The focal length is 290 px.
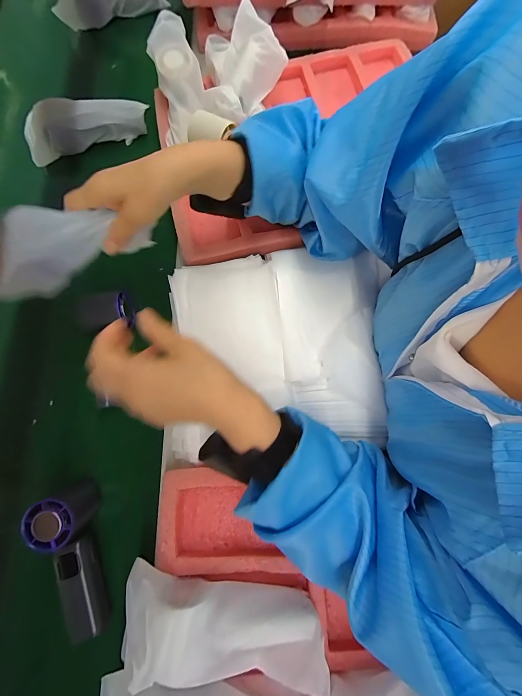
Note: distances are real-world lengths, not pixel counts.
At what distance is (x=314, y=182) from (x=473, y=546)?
1.002ft

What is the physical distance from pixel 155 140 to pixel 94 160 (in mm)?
108

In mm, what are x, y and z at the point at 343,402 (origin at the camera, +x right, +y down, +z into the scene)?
(96, 64, 342)

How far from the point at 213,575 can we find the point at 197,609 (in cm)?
3.9

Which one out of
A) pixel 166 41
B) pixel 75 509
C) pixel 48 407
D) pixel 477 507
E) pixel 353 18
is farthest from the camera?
pixel 353 18

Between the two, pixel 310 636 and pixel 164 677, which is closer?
pixel 164 677

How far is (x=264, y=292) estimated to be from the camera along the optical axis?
372mm

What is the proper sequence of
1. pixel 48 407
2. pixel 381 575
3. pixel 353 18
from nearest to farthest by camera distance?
pixel 381 575 < pixel 48 407 < pixel 353 18

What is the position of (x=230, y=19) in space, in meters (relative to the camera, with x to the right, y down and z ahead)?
(-0.050, -0.545, 0.484)

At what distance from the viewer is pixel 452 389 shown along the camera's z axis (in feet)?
0.672

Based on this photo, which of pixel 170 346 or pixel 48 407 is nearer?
pixel 170 346

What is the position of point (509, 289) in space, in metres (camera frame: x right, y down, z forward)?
(0.151, -0.036, 0.178)

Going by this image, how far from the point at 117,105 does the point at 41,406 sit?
0.460m

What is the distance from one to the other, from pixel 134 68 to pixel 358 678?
3.278 ft

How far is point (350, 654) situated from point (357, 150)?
1.552 feet

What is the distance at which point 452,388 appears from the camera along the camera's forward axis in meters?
0.207

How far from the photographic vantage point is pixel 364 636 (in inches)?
8.19

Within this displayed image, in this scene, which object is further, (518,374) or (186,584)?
(186,584)

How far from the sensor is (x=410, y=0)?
486mm

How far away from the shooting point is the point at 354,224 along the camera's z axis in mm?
292

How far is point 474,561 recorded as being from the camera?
166 mm

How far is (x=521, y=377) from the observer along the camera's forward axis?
0.180m

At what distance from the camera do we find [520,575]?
146 mm
